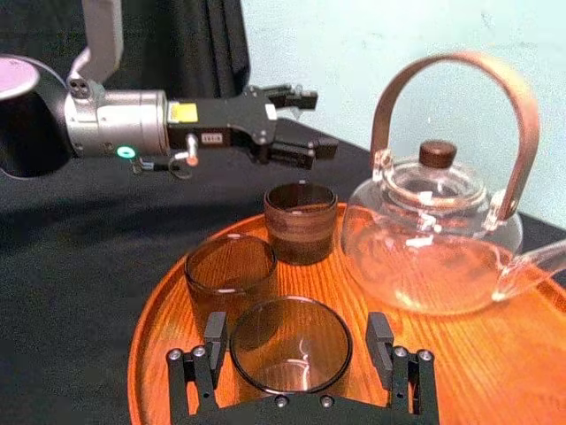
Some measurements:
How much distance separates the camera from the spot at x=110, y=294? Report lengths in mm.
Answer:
Approx. 310 mm.
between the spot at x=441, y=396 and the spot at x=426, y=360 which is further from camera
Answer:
The spot at x=441, y=396.
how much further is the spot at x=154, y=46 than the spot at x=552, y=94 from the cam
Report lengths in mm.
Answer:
Approx. 470 mm.
